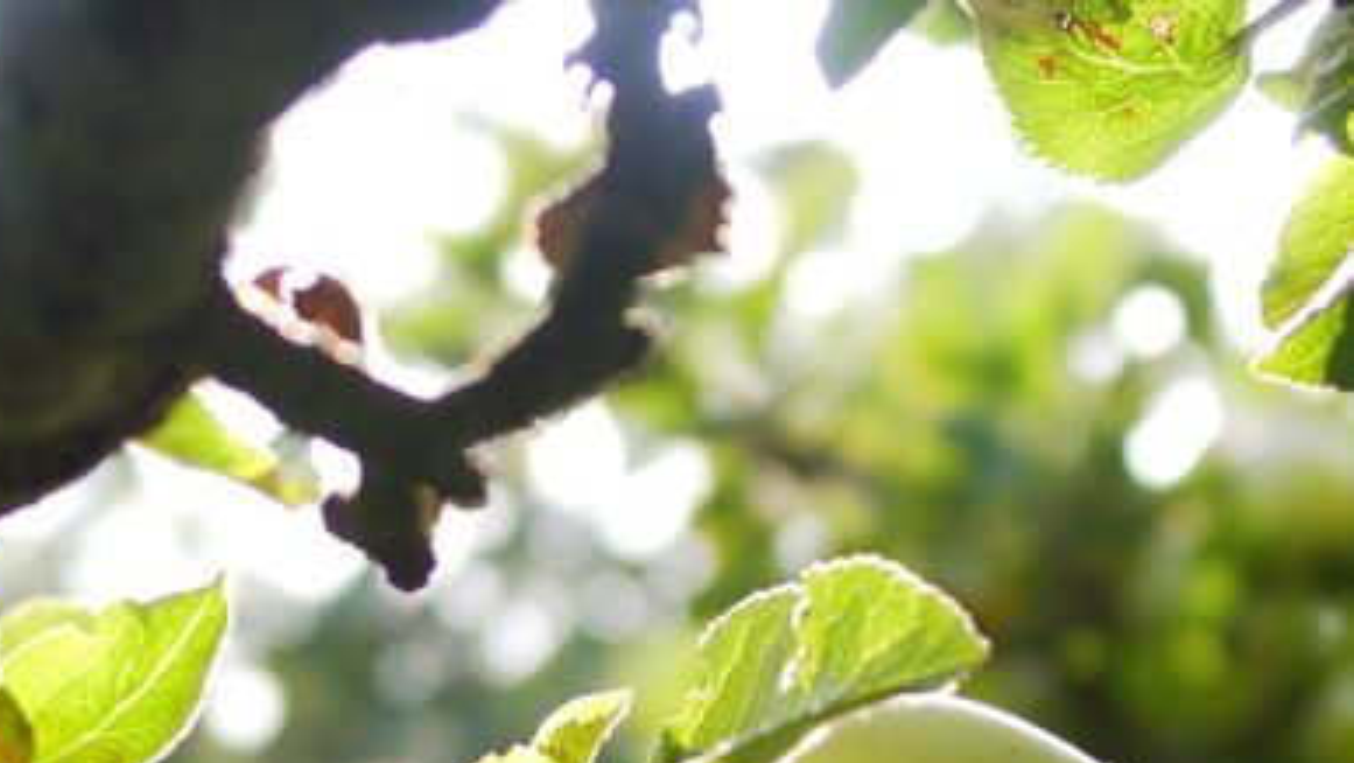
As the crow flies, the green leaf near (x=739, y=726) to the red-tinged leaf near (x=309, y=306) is 6.0 centimeters.
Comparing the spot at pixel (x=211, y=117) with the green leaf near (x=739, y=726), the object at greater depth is the green leaf near (x=739, y=726).
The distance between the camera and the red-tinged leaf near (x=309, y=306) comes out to 38.5 centimeters.
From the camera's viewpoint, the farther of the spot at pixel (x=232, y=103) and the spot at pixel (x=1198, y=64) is the spot at pixel (x=1198, y=64).
